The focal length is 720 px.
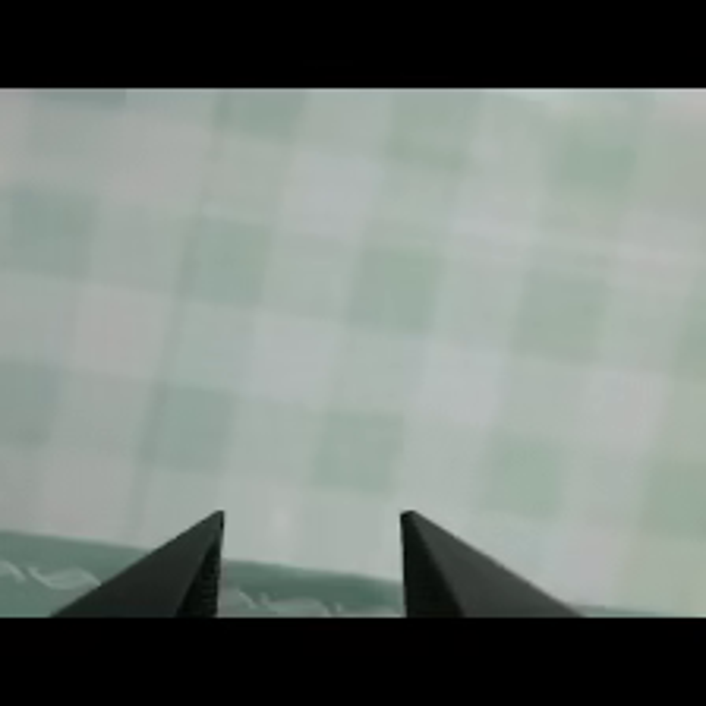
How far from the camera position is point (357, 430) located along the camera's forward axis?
34.1 cm

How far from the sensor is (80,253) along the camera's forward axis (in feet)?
1.083

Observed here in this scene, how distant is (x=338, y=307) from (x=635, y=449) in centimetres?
15.9

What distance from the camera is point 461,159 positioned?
0.339 meters

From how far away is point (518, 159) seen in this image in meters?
0.340

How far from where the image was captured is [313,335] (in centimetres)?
33.6

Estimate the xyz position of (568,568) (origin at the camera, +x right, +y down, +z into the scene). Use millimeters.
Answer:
(127, 86, 350)

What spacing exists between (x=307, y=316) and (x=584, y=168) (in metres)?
0.149

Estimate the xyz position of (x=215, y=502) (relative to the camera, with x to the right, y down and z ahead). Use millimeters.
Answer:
(-42, 52, 339)

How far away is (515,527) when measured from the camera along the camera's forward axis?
0.347 meters

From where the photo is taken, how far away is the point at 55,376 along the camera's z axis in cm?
33.1

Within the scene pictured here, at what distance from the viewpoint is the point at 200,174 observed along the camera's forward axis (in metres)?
0.332

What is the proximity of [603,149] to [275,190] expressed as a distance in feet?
0.513

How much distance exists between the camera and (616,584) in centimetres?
35.3

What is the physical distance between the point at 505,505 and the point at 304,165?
187mm

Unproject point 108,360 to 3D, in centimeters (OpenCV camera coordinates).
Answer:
(-9.1, -1.4, 33.2)

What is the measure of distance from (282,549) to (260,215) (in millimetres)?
157

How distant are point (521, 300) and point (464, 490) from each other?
3.70 inches
